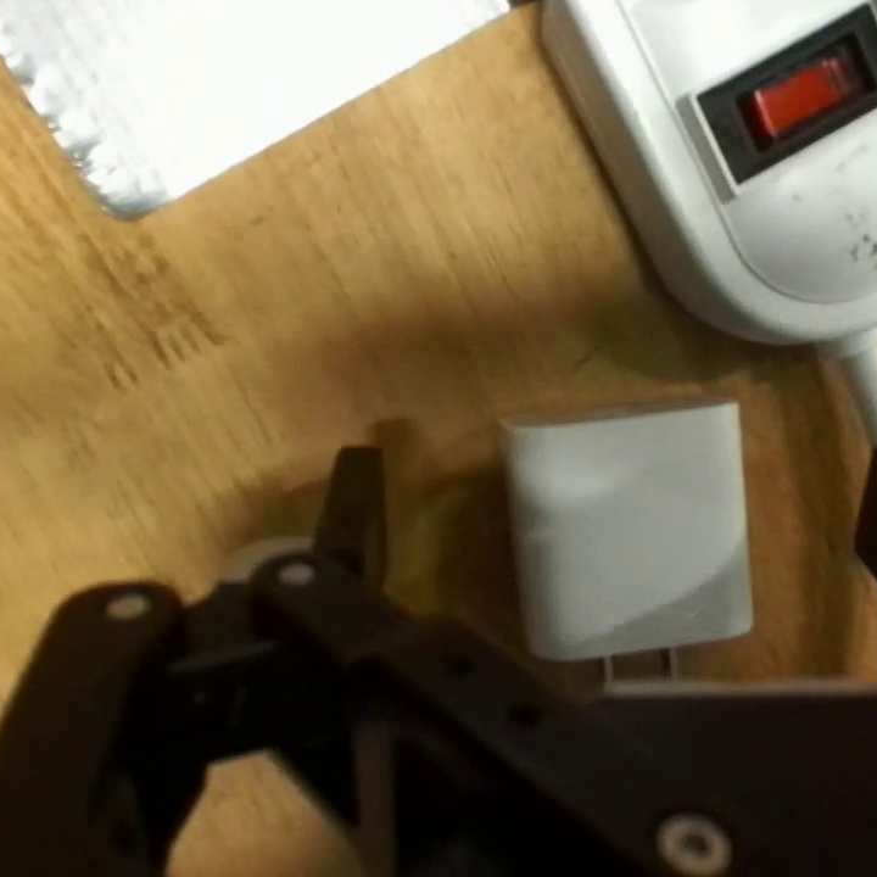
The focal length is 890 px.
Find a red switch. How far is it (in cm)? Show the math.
Pixel: (806, 98)
Edges: (748, 125), (858, 64)
Span in pixels = sqrt((858 - 748)^2 + (125 - 64)^2) = 126 px
True span ≈ 2.0 cm
Distance = focal length * true span / span in pixels = 890 * 2.0 / 126 = 14.1 cm
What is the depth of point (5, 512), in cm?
17.0
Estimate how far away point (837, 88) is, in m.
0.14
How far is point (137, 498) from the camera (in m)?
0.17
